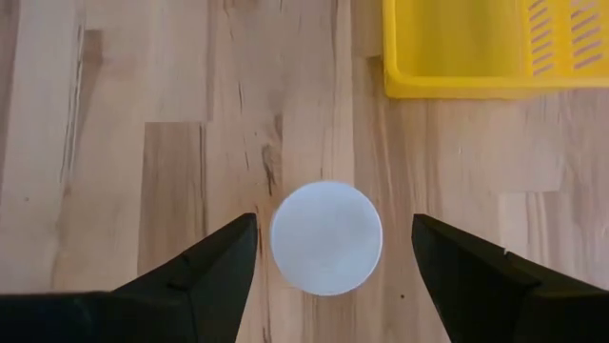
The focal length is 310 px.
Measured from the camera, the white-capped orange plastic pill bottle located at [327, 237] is 12cm away.
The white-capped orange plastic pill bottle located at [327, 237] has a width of 4cm.
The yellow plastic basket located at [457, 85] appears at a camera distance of 14cm.
